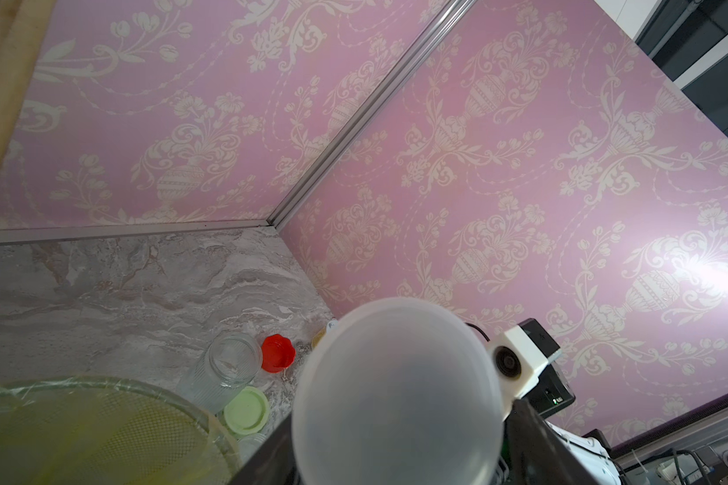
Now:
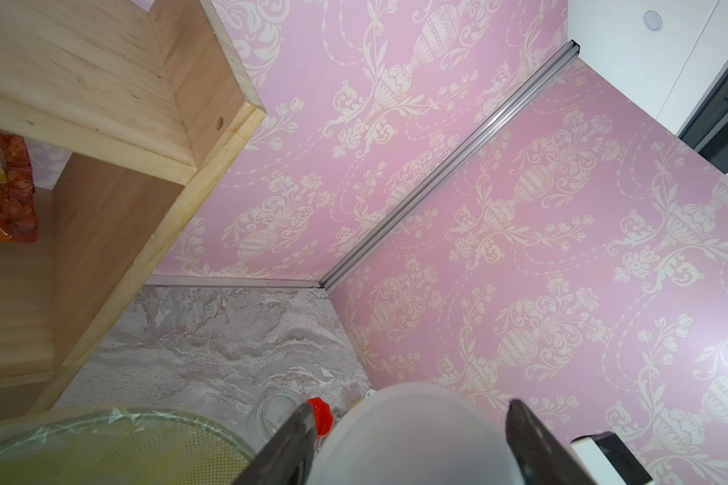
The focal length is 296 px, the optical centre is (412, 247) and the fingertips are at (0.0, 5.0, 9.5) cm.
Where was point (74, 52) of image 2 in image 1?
out of view
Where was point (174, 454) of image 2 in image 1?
[91, 416]
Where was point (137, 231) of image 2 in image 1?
out of view
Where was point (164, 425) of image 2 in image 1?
[64, 393]
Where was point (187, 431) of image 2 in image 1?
[97, 394]
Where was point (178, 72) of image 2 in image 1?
out of view
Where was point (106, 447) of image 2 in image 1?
out of view
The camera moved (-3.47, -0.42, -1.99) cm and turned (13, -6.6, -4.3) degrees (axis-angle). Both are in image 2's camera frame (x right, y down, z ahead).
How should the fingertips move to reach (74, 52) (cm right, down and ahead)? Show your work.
Match in image 1: out of view, so can't triangulate
Depth: about 16.0 cm
Right of the camera: about -18.3 cm
Down from the camera: about -9.9 cm
From the fingertips = (right, down, depth) - fingertips = (-18.3, -9.9, 16.0) - (0.0, 5.0, 9.5) = (-18.3, -14.9, 6.5) cm
Would the fingertips close on that exact spot? no
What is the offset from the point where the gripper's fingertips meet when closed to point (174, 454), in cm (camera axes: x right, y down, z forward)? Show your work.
Match in image 1: (91, 416)
Lens distortion: small
With the camera's turn undone = (91, 416) rotated by (-13, 6.6, 4.3) degrees = (103, 465)
Shift in x = 103 - 174 = -71 px
Pixels from centre = 103 - 412 = -309 px
Depth = (focal length * move right - pixels from centre * move ahead) / shift = (296 * (-3.47) - (-309) * (-1.99)) / (-71) = (-1027.12 - 614.91) / (-71) = -1642.03 / (-71) = 23.1 cm
Right of the camera: about -18.6 cm
Down from the camera: about 15.2 cm
From the fingertips = (right, down, depth) - fingertips = (-18.6, 15.2, 23.1) - (0.0, 5.0, 9.5) = (-18.6, 10.2, 13.6) cm
Would the fingertips close on that exact spot? no
